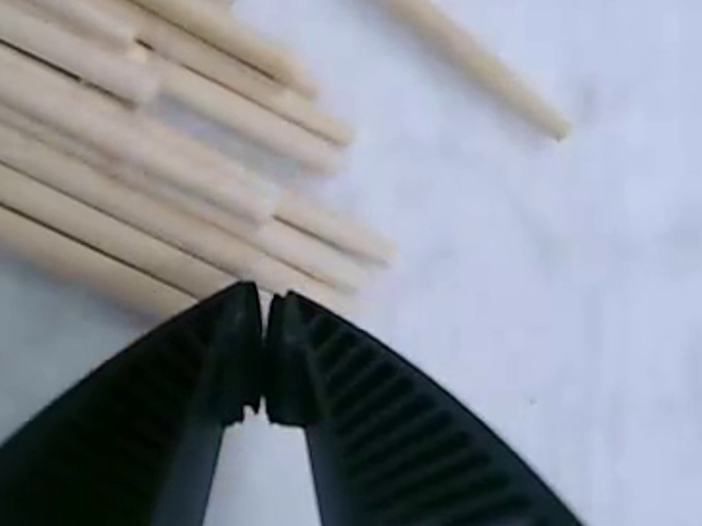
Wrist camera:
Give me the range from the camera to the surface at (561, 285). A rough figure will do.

about 150mm

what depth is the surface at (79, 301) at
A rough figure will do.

about 135mm

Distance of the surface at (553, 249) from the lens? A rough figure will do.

about 150mm

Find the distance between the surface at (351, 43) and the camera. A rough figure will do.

about 144mm

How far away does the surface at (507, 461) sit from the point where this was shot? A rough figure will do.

about 98mm

